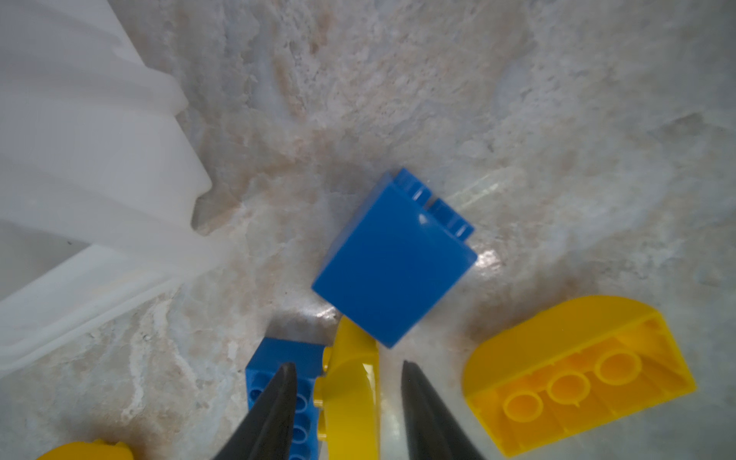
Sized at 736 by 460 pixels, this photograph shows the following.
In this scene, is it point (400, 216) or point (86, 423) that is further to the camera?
point (86, 423)

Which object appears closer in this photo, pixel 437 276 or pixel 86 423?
pixel 437 276

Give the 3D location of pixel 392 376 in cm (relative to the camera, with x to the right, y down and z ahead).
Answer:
(1.8, 6.6, 12.4)

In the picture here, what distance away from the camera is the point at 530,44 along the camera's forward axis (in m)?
0.082

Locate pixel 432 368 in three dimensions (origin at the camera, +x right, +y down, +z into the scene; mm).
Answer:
(36, 60, 120)

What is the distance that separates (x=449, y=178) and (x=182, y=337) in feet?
0.482

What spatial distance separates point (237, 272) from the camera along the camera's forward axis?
11.9 centimetres

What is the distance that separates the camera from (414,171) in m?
0.097

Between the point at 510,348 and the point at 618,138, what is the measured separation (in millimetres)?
77

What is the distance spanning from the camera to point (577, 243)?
0.097m

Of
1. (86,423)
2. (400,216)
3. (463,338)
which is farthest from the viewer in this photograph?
(86,423)

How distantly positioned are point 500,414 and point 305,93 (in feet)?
0.439

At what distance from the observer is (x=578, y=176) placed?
0.091 m

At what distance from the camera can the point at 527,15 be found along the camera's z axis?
0.080 meters

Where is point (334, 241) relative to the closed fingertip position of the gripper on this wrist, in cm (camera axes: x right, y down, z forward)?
(-0.8, -4.6, 0.3)

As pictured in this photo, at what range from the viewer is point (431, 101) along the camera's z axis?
0.295 ft

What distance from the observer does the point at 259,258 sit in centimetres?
11.5

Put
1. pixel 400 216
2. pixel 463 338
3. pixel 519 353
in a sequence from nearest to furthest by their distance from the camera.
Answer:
pixel 400 216 < pixel 519 353 < pixel 463 338

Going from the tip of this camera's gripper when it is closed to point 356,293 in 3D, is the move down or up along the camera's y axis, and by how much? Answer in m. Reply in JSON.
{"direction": "up", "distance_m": 0.033}

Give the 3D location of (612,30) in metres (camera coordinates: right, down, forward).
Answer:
(0.079, -0.057, 0.079)

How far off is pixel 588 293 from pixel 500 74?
8.6 centimetres

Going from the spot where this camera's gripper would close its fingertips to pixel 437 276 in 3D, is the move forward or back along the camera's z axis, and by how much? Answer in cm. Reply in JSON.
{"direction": "back", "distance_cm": 2.2}

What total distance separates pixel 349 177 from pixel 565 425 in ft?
0.382

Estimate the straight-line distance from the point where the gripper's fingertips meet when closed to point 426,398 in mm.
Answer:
30

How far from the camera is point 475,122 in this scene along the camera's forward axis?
0.090m

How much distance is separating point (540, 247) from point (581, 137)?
38 mm

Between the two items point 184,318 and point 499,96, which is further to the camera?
point 184,318
